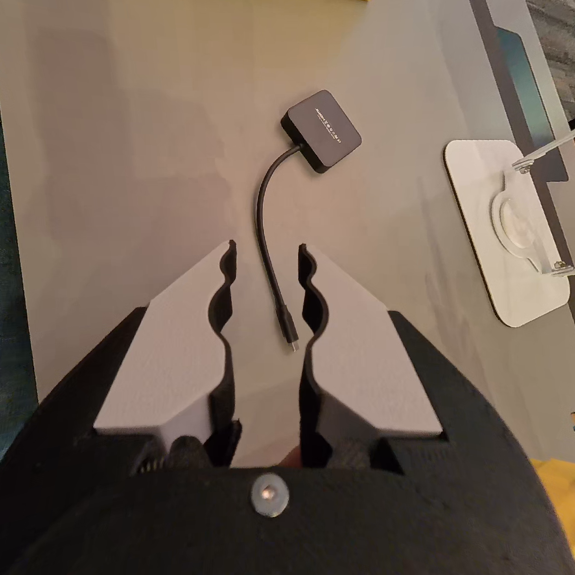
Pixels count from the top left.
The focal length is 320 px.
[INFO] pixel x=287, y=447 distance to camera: 228 millimeters
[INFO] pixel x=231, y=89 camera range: 257 millimeters
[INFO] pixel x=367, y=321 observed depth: 91 millimeters
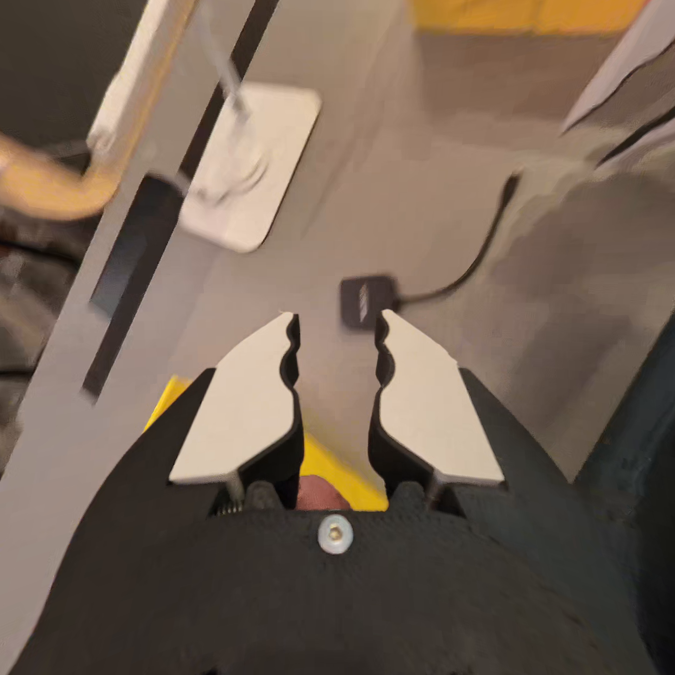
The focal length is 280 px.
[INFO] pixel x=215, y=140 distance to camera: 424 millimeters
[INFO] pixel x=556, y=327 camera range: 257 millimeters
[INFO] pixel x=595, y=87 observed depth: 171 millimeters
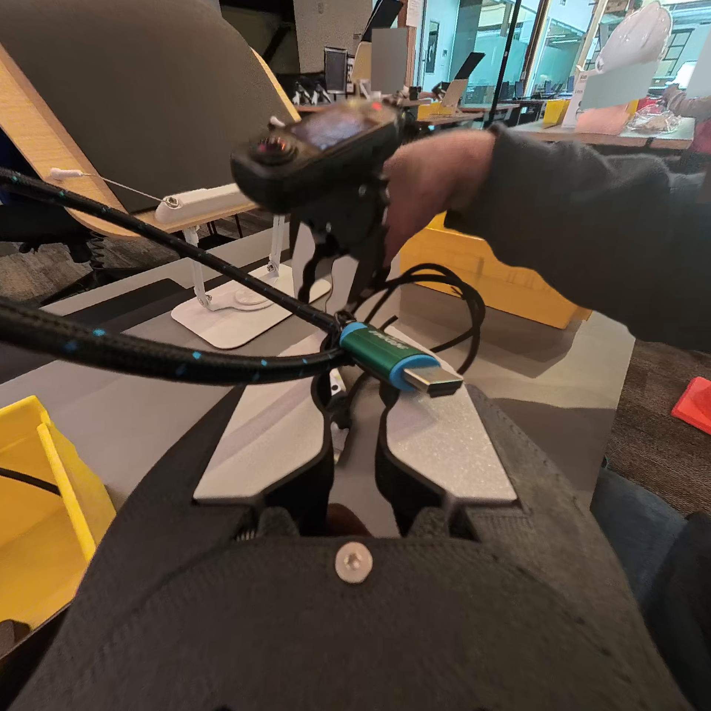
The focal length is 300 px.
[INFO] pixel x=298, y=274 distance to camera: 293 millimeters
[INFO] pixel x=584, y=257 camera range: 256 millimeters
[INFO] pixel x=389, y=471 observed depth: 70 millimeters
